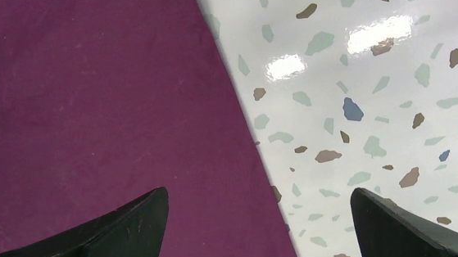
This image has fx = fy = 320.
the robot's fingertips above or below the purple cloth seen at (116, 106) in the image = Below.
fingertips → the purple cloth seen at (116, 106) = 16.5 cm.
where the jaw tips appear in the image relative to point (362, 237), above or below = Above.
